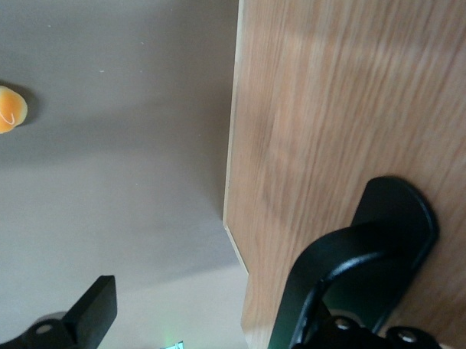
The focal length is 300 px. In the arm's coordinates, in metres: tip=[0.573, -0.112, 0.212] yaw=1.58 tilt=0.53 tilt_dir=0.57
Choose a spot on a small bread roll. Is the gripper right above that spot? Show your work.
Small bread roll: pixel (1, 107)
Where the gripper would land: (154, 113)
Offset right in the image ≈ -0.132 m
Offset up in the image ≈ 0.034 m
Image right, in the arm's axes = (cos(yaw), sin(yaw)) = (cos(1.58), sin(1.58)) = (-0.009, 1.000)
Image up, in the arm's axes = (-sin(yaw), cos(yaw)) = (-1.000, -0.009)
Move = offset right · image right + offset up · image up = -0.132 · (-0.009, 1.000) + 0.034 · (-1.000, -0.009) = (-0.033, -0.132) m
Goal = tip + move = (0.573, -0.112) + (-0.033, -0.132) = (0.540, -0.244) m
Distance to move = √((-0.033)² + (-0.132)²) = 0.136 m
Lined up (within 0.02 m)? 0.136 ≥ 0.02, so no
